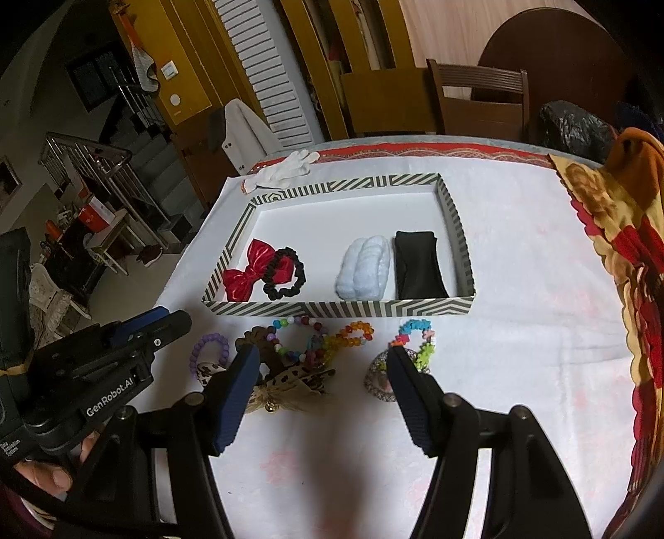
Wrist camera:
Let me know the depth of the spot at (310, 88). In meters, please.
0.967 meters

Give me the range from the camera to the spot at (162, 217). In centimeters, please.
201.8 centimeters

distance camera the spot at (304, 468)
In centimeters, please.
19.5 centimeters

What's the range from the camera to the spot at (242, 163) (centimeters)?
99.3 centimeters

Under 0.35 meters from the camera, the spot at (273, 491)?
yes

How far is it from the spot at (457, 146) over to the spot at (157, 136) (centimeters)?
350.0 centimeters

